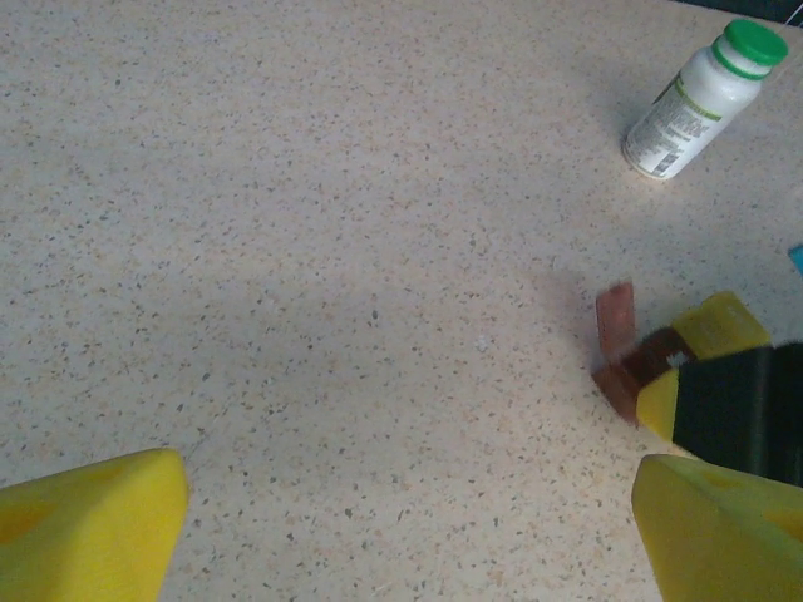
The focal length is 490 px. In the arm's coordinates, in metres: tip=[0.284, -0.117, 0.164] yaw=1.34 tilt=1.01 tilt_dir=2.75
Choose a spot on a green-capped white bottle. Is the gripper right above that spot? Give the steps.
Green-capped white bottle: pixel (696, 95)
Spot straight below the gripper: (330, 534)
Offset right in the image ≈ 0.214 m
Offset up in the image ≈ 0.262 m
Image right, in the arm's axes = (cos(yaw), sin(yaw)) = (cos(1.34), sin(1.34)) = (0.229, 0.973)
Image up, in the arm's axes = (-sin(yaw), cos(yaw)) = (-0.973, 0.229)
Move = offset right · image right + offset up · image up = 0.214 · (0.229, 0.973) + 0.262 · (-0.973, 0.229) = (-0.206, 0.268) m
Target = tip + move = (0.284, -0.117) + (-0.206, 0.268) = (0.078, 0.151) m
Distance to move = √((-0.206)² + 0.268²) = 0.338 m
Lined up (within 0.02 m)? 0.338 ≥ 0.02, so no
